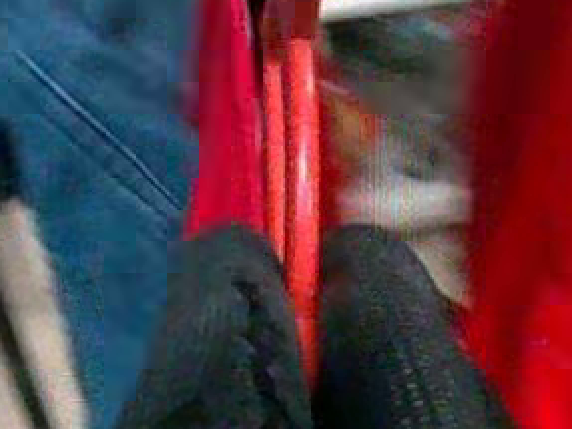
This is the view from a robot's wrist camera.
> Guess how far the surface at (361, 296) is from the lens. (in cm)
7.6 cm
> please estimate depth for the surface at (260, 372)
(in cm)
6.3 cm
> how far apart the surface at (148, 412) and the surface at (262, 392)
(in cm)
0.9 cm
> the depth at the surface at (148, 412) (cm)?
6.3 cm
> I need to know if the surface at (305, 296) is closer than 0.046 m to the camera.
no
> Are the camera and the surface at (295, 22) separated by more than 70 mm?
yes
